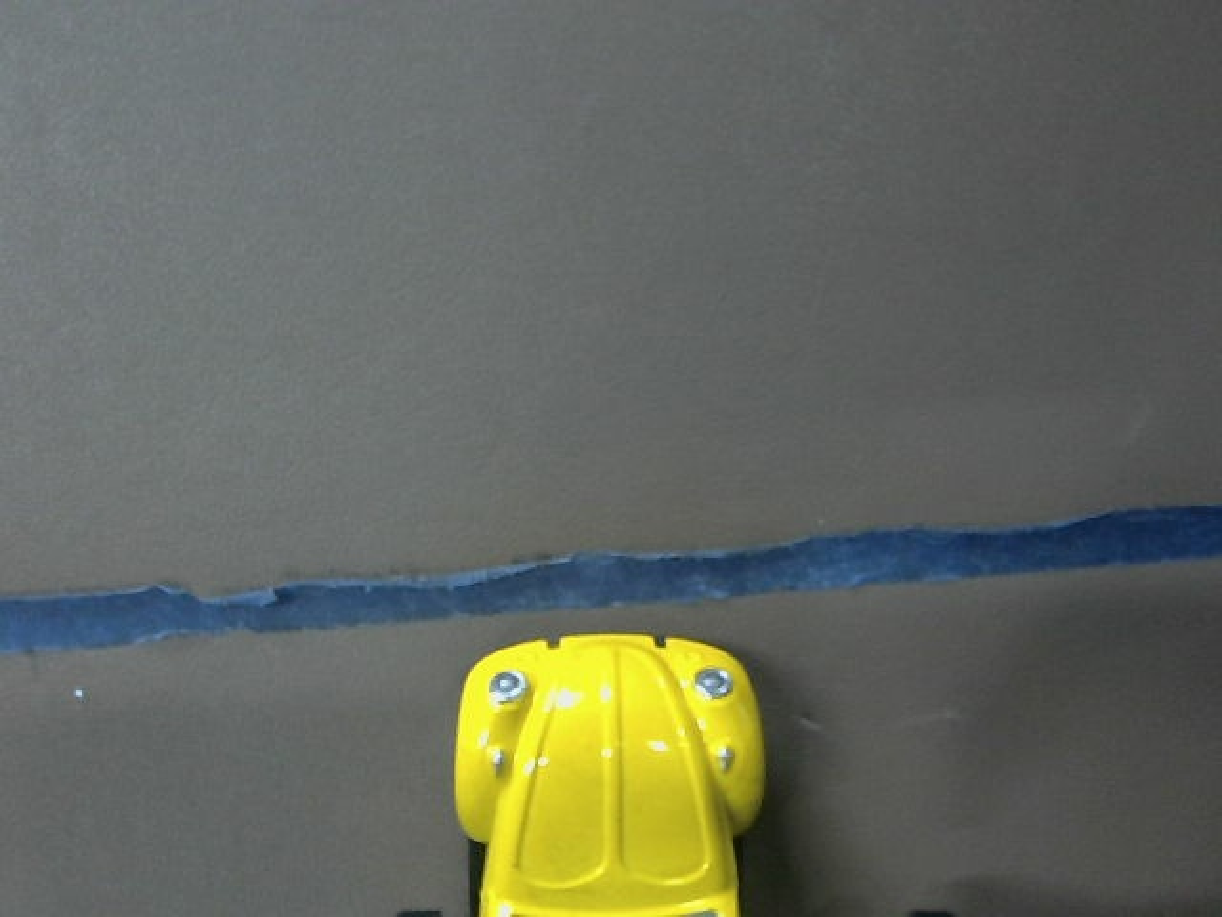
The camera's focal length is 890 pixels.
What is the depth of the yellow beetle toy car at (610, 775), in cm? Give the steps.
Actual span ≈ 4.6 cm
Edge pixels: (455, 775), (762, 775)
Span in pixels = 762 − 455 = 307 px
Depth = focal length × actual span ÷ span in pixels = 890 × 4.6 ÷ 307 = 13.3 cm
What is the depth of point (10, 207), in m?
0.14
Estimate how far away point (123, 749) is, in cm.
14.9
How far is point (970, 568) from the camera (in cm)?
15.4
